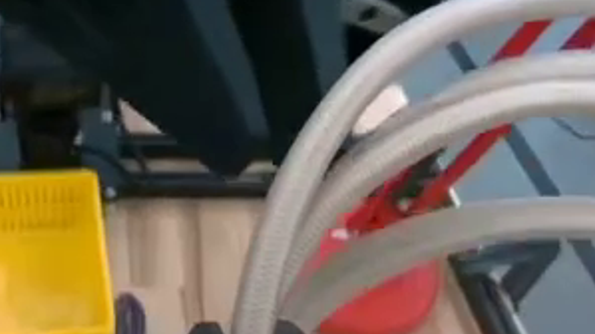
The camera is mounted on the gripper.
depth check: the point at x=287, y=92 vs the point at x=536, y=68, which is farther The point at x=287, y=92
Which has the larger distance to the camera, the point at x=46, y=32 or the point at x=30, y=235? The point at x=30, y=235
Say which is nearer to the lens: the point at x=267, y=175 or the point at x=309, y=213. The point at x=309, y=213
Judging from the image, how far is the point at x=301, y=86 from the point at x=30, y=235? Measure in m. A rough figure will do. 0.44 m
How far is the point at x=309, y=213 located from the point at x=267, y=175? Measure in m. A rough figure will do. 0.52 m
